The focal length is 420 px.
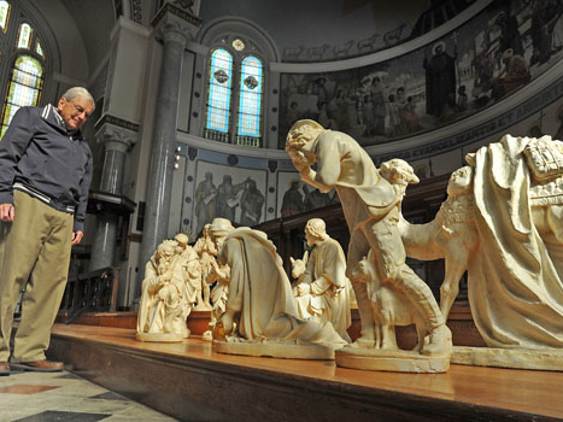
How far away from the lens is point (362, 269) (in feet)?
6.26

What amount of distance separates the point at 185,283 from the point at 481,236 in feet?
9.25

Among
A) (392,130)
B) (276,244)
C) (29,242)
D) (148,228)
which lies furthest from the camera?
(392,130)

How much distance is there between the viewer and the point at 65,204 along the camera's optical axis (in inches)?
114

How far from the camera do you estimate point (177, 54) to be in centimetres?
1335

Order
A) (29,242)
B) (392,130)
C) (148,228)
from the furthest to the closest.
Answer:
(392,130) > (148,228) > (29,242)

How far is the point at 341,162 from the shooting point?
2.04 meters

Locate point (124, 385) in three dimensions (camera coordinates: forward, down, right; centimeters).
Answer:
(237, 96, -86)

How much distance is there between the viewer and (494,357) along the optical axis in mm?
1928

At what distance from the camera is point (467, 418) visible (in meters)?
0.99

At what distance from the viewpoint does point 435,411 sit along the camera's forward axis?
1.04 meters

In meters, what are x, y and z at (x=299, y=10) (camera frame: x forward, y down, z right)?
(16.47, -7.79, 0.71)

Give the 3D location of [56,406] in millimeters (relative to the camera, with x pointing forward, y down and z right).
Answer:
(1921, 875, -1005)

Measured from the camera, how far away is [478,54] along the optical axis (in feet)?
41.1

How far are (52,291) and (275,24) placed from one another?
625 inches

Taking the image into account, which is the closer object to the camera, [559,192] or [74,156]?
[559,192]

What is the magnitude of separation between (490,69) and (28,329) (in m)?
13.0

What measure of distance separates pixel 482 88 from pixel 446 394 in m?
12.9

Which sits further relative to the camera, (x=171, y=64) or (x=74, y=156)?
(x=171, y=64)

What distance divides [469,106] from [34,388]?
12.9m

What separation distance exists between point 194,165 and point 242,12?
21.7ft

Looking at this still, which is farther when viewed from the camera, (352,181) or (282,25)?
(282,25)

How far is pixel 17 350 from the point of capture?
277cm
